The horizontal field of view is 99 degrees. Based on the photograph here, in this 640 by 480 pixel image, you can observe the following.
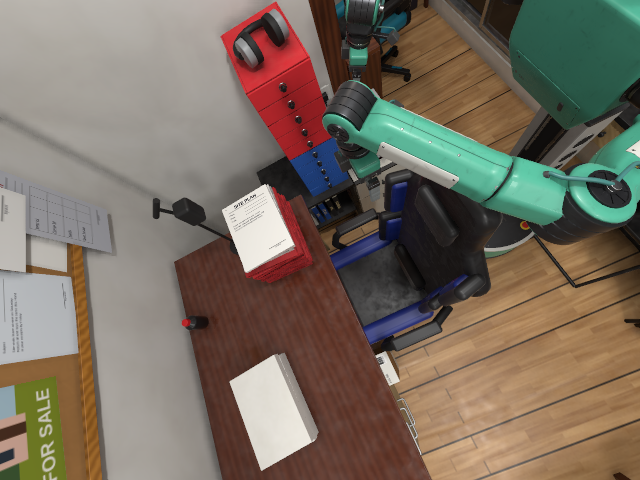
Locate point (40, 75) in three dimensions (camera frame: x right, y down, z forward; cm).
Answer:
(-86.9, -51.1, 85.0)

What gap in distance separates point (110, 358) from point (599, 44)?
148.3 centimetres

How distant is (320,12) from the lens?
1207 millimetres

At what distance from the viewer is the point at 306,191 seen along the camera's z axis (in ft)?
4.903

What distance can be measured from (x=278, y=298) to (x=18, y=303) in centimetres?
76.1

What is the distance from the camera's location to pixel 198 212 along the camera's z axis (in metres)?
0.922

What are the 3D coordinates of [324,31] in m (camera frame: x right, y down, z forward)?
(0.021, -0.980, 1.285)

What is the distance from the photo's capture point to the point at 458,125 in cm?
201.3

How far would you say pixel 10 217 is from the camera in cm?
76.3

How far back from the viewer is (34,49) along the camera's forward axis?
0.794 meters

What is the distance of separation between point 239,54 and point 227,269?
0.848 meters

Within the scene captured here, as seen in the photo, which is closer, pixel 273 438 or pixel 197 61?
pixel 273 438

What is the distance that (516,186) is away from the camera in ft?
1.246

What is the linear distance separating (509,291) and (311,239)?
1292 millimetres

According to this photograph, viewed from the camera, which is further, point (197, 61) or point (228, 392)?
point (228, 392)

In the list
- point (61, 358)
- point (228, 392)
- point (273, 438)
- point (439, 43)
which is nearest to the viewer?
point (61, 358)

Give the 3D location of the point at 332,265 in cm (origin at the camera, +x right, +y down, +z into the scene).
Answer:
(5.2, 10.7, 114.5)

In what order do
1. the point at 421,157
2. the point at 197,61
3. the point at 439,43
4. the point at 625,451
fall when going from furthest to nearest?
the point at 439,43 > the point at 625,451 > the point at 197,61 > the point at 421,157

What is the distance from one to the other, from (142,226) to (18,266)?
1.891ft

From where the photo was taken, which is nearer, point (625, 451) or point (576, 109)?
point (576, 109)

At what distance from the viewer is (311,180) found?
1325 millimetres

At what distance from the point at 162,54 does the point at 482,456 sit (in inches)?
91.96

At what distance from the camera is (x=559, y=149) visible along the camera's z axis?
1.015 m
